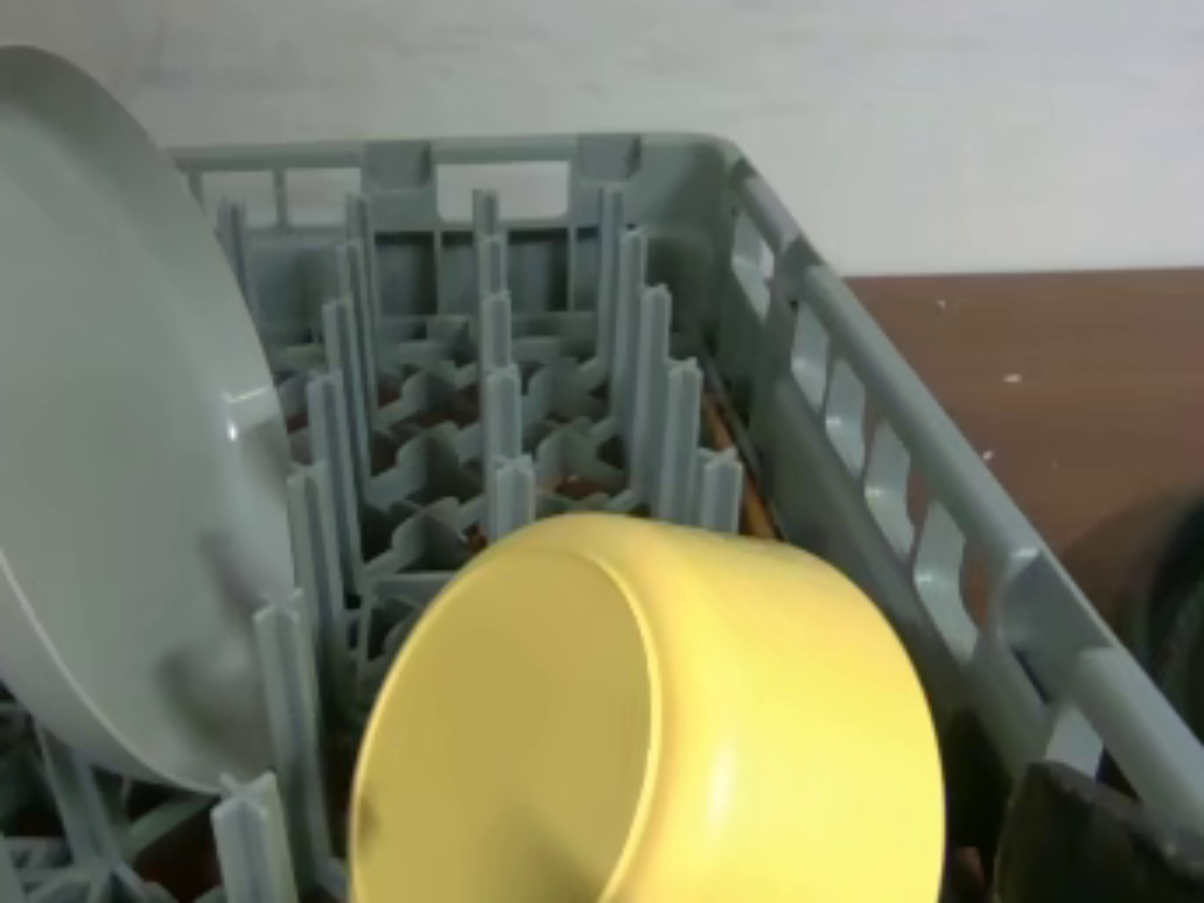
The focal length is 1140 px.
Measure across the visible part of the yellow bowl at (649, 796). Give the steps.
Real span ≈ 10.7 cm
Edges: (355, 785), (943, 785)
Apparent span = 943 - 355 = 588 px
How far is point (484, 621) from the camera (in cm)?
21.6
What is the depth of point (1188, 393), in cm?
50.0
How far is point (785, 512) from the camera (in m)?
0.394
